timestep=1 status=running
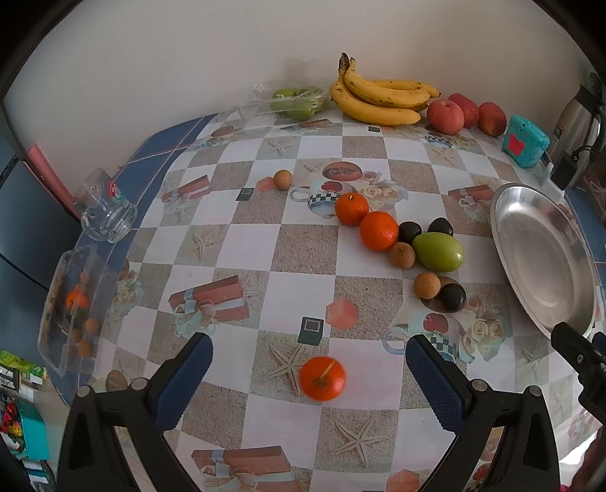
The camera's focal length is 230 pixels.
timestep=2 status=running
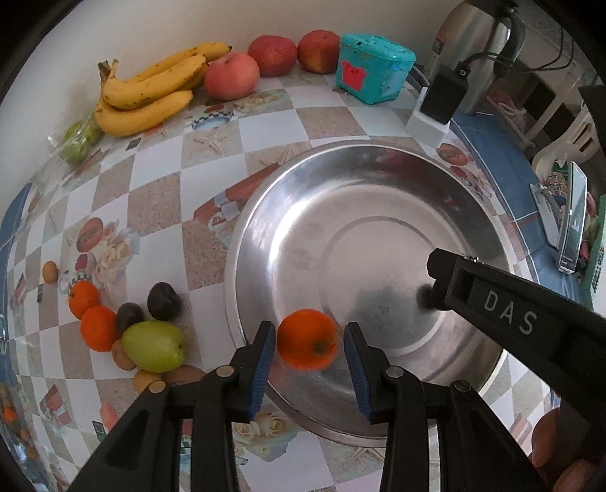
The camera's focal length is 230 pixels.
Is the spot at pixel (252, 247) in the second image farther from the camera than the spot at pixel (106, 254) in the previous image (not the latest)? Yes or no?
No
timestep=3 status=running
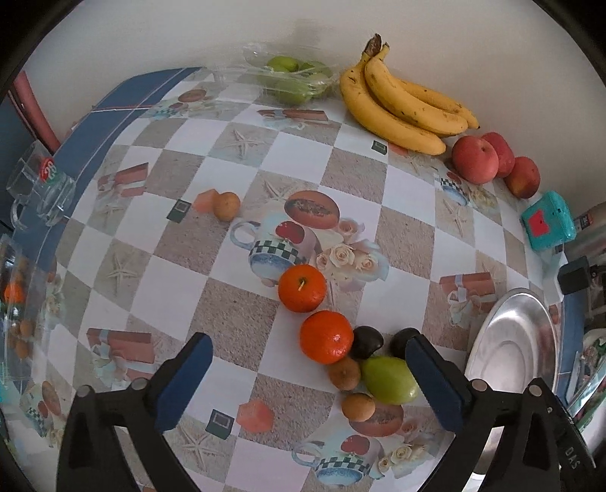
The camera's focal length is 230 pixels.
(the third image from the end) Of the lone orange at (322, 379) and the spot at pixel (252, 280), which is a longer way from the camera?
The spot at pixel (252, 280)
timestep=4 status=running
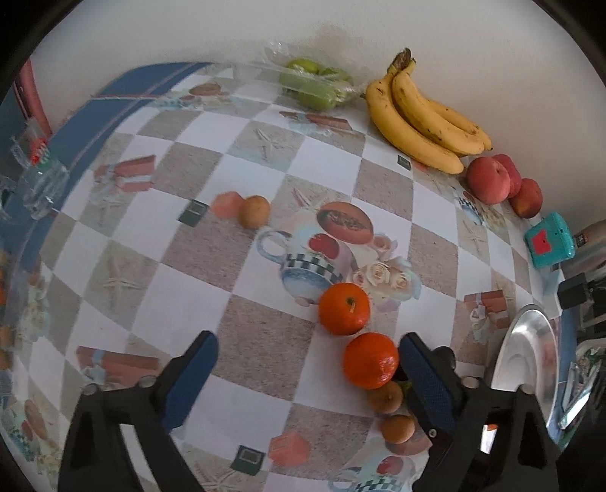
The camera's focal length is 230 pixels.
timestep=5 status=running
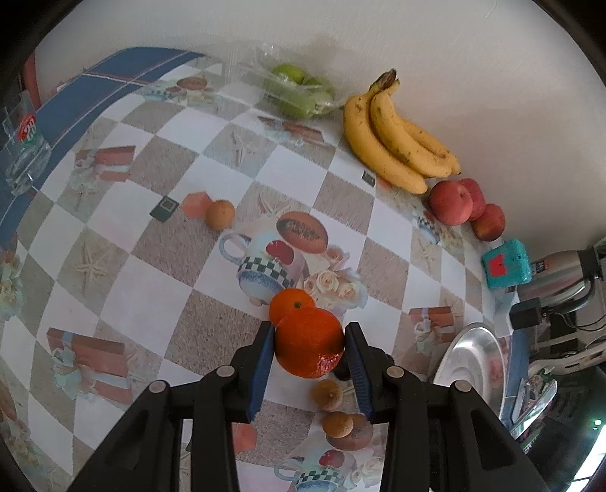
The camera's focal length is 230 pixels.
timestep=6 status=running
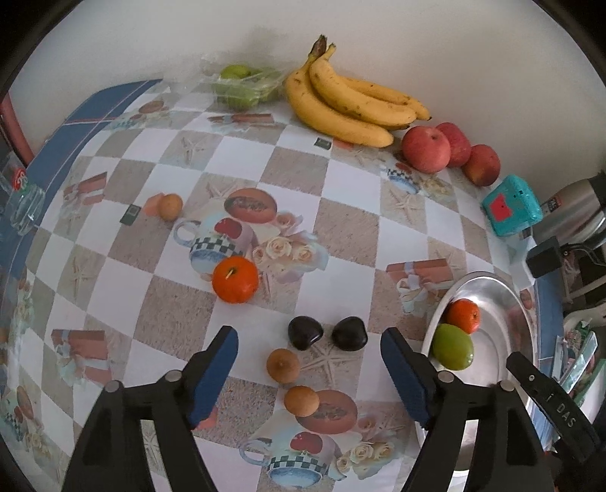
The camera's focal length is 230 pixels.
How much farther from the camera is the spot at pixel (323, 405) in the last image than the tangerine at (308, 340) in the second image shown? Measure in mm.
67 millimetres
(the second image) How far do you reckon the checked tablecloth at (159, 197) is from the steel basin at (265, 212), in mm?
122 millimetres
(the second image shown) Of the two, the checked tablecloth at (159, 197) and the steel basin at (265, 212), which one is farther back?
The checked tablecloth
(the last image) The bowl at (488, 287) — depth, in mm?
218 millimetres
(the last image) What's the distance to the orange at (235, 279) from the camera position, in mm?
165 millimetres
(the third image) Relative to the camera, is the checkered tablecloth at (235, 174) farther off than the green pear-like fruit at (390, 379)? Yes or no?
Yes
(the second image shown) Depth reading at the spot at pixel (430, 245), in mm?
188 millimetres
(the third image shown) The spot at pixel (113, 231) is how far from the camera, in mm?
192 millimetres
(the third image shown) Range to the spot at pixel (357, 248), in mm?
213 millimetres
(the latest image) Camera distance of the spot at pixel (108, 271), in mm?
169 millimetres
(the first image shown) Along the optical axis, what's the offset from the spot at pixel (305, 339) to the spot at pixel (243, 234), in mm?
67 millimetres
